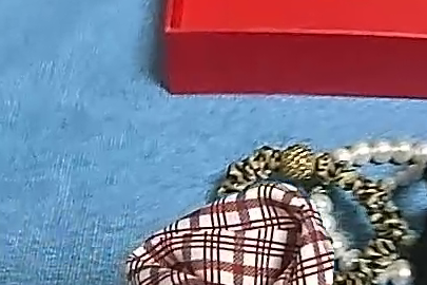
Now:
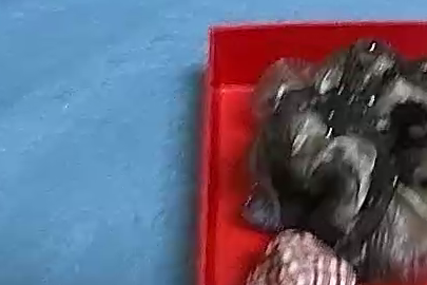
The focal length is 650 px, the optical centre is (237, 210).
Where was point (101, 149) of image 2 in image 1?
out of view
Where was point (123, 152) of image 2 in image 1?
out of view
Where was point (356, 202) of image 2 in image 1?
out of view
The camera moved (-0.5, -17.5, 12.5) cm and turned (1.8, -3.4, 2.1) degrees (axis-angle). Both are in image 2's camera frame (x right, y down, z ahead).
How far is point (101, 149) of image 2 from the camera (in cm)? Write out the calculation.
In image 1: out of view, so can't triangulate
Depth by eye ≈ 26.8 cm
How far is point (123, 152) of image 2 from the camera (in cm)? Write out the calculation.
In image 1: out of view, so can't triangulate
Depth by eye ≈ 26.7 cm
